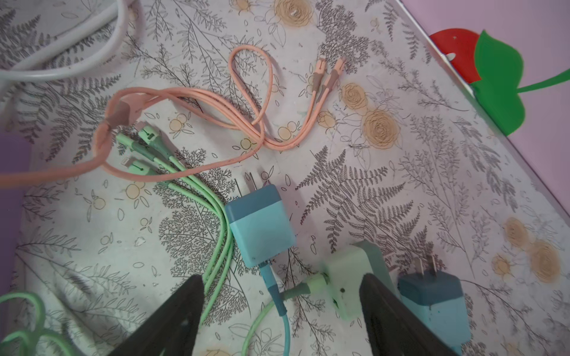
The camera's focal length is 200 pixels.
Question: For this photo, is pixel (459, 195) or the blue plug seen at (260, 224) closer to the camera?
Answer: blue plug seen at (260, 224)

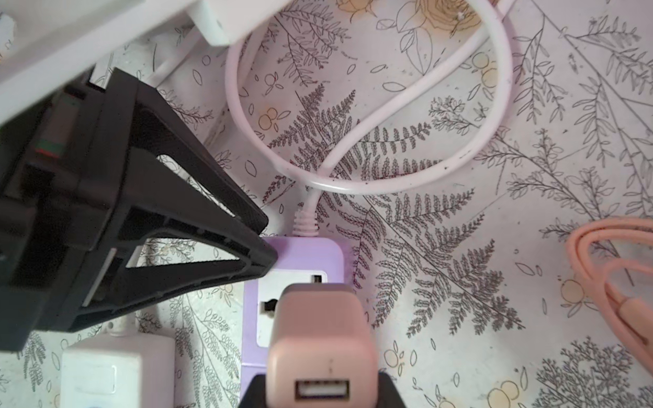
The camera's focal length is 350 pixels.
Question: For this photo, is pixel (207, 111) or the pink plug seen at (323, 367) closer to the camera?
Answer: pink plug seen at (323, 367)

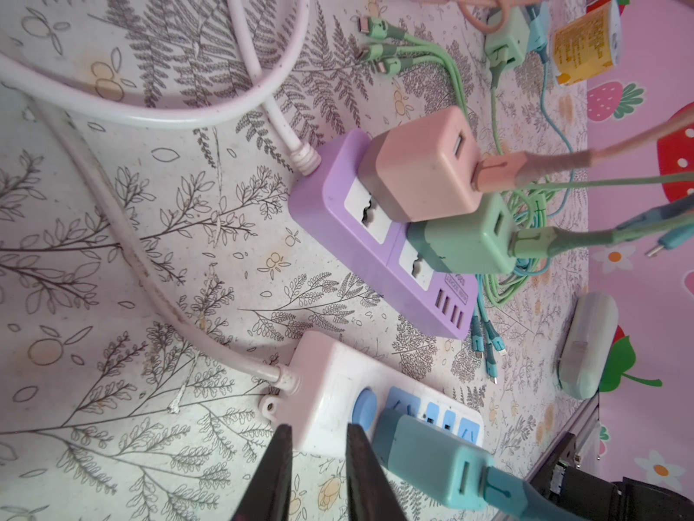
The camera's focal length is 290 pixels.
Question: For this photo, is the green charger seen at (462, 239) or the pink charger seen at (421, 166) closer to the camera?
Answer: pink charger

